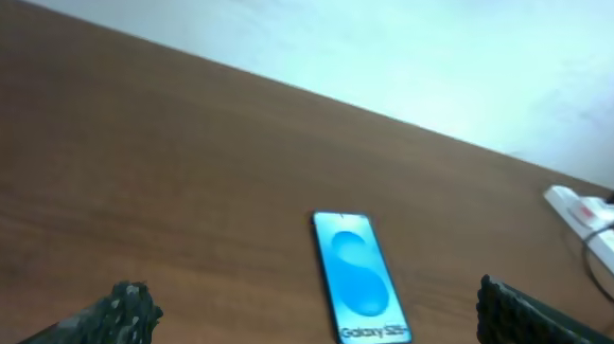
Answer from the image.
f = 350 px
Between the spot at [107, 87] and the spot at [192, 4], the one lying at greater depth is the spot at [192, 4].
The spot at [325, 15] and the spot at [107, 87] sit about 341 mm from each other.
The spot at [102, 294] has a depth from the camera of 276 mm.
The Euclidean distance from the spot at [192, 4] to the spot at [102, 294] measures 466 mm.
